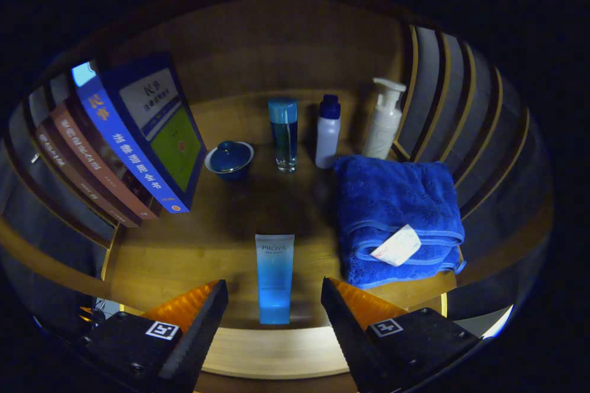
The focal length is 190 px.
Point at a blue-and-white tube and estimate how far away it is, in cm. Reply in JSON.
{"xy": [274, 279], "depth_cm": 21.7}
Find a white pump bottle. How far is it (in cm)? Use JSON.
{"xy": [384, 120], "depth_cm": 21.2}
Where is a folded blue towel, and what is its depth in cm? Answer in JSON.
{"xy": [395, 217], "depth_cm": 16.9}
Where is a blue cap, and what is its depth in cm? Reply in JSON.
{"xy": [330, 108], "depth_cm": 21.5}
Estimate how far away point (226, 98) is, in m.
0.257
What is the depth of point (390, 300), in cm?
18.6
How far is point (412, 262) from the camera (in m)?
0.158
